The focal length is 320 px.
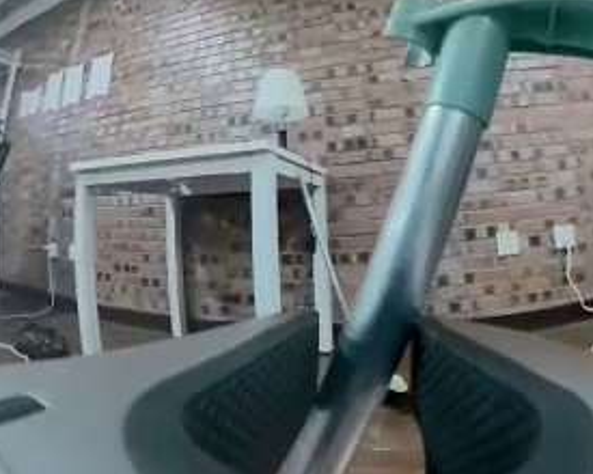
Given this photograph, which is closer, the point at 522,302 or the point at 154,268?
the point at 522,302

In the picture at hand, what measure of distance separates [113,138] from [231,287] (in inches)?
42.95

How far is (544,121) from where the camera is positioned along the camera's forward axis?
1.033 meters

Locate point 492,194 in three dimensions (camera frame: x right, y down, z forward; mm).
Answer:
(775, -139, 1138)

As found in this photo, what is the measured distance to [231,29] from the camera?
1488 mm

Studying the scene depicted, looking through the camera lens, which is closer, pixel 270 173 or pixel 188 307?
pixel 270 173

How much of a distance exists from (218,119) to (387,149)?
82.9 centimetres

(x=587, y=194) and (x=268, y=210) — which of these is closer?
(x=268, y=210)

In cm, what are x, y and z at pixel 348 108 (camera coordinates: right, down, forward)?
(21.2, -54.9, 131.5)

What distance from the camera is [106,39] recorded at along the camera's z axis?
1.795 meters

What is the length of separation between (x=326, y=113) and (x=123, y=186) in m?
0.857

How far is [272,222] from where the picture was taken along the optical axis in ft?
2.851

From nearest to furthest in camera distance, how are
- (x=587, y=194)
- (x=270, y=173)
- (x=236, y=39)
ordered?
(x=270, y=173)
(x=587, y=194)
(x=236, y=39)

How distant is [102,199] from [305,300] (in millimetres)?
1276

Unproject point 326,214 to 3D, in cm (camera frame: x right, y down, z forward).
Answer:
(12.3, -9.1, 136.0)

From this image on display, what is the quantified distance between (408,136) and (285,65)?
681mm

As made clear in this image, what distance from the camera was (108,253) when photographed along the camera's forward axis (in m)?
1.798

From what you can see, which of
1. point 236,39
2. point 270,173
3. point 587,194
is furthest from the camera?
point 236,39

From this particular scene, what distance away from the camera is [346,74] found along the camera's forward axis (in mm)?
1307

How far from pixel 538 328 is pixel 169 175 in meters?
1.434

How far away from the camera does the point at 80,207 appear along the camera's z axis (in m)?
1.090

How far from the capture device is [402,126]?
1243 mm

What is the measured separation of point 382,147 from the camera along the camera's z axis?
50.29 inches
